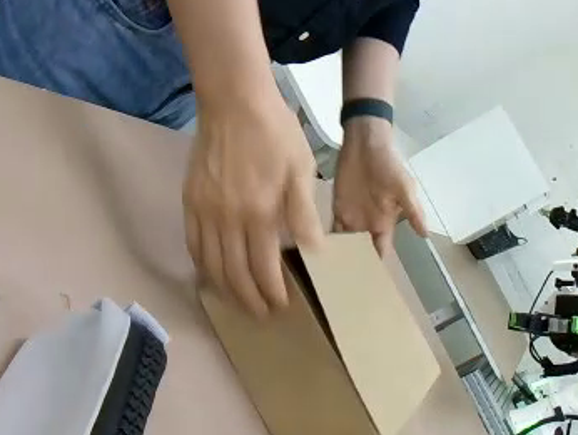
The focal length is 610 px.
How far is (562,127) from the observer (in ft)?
10.077

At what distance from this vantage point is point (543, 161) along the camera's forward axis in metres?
3.111

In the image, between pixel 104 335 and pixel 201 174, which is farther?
pixel 201 174

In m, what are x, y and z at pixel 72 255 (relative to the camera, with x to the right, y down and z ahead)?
(-0.147, 0.022, 0.393)

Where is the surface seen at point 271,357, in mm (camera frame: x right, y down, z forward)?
(-15, 107, 461)

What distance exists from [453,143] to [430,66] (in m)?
0.858

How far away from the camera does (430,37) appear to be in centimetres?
270.6

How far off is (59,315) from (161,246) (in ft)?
0.472

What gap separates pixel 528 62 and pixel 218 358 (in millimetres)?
3183

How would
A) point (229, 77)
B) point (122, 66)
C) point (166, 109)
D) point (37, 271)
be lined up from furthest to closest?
point (166, 109), point (122, 66), point (229, 77), point (37, 271)

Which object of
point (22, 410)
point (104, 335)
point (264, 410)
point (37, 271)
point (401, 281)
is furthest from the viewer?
point (401, 281)

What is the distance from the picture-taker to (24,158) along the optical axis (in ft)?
1.306

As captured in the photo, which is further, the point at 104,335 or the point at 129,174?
the point at 129,174

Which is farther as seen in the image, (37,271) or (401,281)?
(401,281)

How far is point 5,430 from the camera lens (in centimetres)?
22.6

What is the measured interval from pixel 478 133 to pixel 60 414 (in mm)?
2155

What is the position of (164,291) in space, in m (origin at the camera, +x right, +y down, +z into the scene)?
(-0.097, 0.055, 0.458)

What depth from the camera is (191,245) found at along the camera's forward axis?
44.2cm

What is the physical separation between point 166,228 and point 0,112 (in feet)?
0.571

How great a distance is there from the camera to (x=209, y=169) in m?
0.423

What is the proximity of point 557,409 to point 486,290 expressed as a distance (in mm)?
636

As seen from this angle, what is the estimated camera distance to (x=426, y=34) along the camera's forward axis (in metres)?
2.657

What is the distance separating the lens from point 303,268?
454mm
